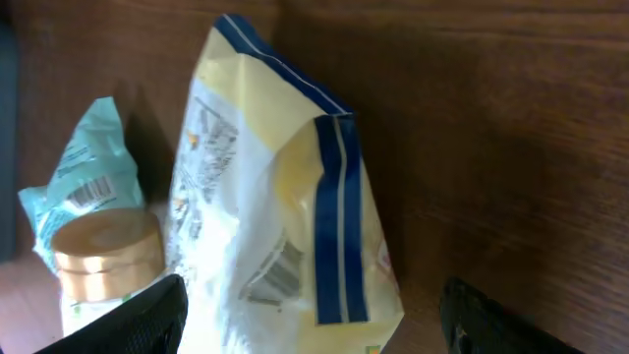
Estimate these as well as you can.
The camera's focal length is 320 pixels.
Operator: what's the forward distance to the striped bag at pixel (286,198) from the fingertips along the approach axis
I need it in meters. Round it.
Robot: The striped bag at pixel (286,198): 0.01 meters.
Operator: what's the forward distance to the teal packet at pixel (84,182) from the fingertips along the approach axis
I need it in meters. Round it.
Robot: The teal packet at pixel (84,182): 0.10 meters.
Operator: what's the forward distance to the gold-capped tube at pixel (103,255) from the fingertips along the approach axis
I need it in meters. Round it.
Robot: The gold-capped tube at pixel (103,255): 0.05 meters.
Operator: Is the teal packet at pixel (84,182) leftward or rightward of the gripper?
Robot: Left!
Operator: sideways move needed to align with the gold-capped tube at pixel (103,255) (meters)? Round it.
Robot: Around 0.10 meters left.
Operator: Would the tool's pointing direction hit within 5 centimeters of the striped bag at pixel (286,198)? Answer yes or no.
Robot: yes
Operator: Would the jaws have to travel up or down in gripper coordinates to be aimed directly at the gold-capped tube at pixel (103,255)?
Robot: It's down in the gripper's frame.
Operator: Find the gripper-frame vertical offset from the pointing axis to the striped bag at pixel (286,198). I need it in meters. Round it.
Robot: The gripper should go 0.03 meters up.
